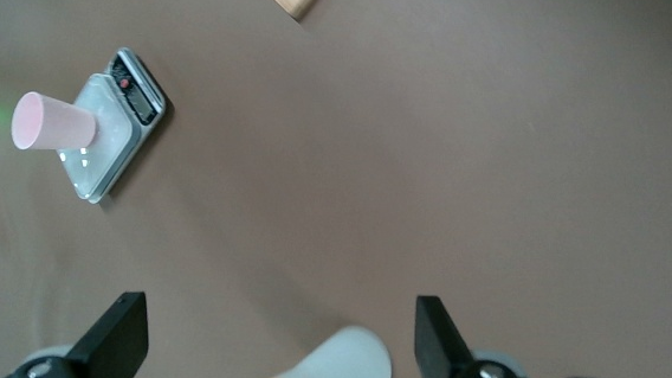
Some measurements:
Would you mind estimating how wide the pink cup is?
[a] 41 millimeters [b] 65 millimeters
b
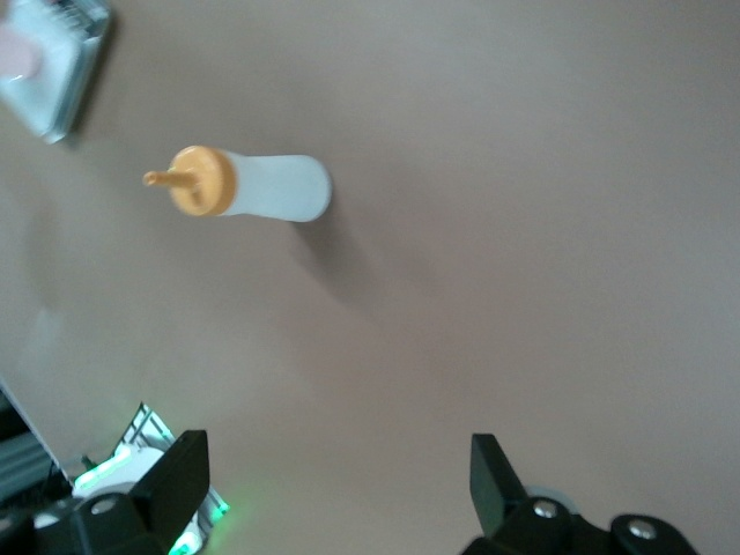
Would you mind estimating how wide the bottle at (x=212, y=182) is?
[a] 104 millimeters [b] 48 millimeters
b
